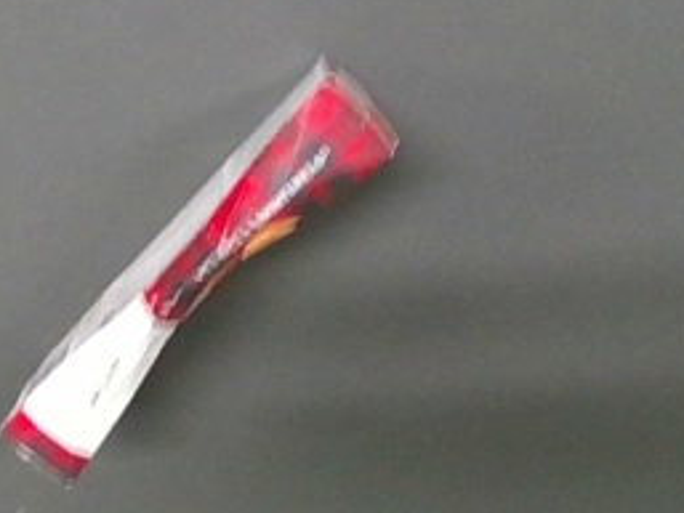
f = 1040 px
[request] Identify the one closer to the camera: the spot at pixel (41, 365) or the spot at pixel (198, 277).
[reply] spot at pixel (198, 277)
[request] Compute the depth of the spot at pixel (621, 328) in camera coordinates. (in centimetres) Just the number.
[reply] 56.0
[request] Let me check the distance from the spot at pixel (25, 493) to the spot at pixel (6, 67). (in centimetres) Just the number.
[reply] 23.3
